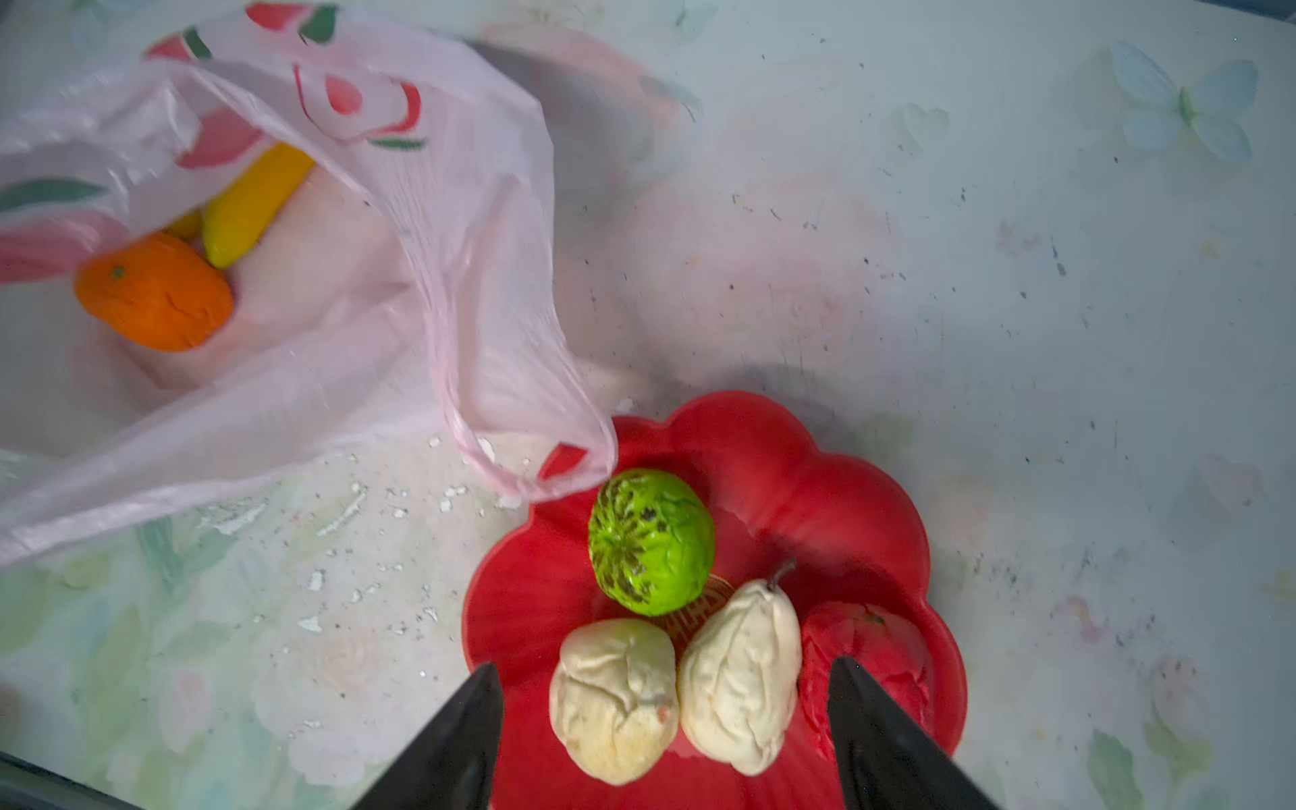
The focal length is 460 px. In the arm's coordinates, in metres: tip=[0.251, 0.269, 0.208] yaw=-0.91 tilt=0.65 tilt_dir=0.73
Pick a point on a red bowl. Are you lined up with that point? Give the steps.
Red bowl: at (771, 456)
Spot straight below the gripper: (667, 586)
Offset right in the picture ≈ 0.060 m
Offset up in the picture ≈ 0.064 m
Picture right, in the arm's axes = (cos(yaw), sin(yaw)) = (cos(-0.91), sin(-0.91)) = (0.614, -0.790)
Picture up, in the arm's axes = (-sin(yaw), cos(yaw)) = (0.790, 0.614)
Move = offset right × picture right + offset up × picture up = 0.060 × (0.614, -0.790) + 0.064 × (0.790, 0.614) = (0.087, -0.008) m
New position = tip + move = (0.251, 0.269) + (0.087, -0.008) = (0.338, 0.261) m
Length of the move = √(0.087² + (-0.008)²) = 0.087 m
Lined up (within 0.02 m)? 0.087 ≥ 0.02, so no
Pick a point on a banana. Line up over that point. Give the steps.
Banana: at (255, 203)
Spot straight below the gripper: (667, 586)
Offset right in the picture ≈ -0.280 m
Offset up in the picture ≈ 0.226 m
Picture right, in the arm's axes = (cos(yaw), sin(yaw)) = (cos(-0.91), sin(-0.91)) = (0.614, -0.790)
Picture up, in the arm's axes = (-sin(yaw), cos(yaw)) = (0.790, 0.614)
Move = offset right × picture right + offset up × picture up = -0.280 × (0.614, -0.790) + 0.226 × (0.790, 0.614) = (0.007, 0.360) m
New position = tip + move = (0.251, 0.269) + (0.007, 0.360) = (0.258, 0.629) m
Length of the move = √(0.007² + 0.360²) = 0.360 m
Lined up before the move (within 0.02 m)? 0.360 ≥ 0.02, so no
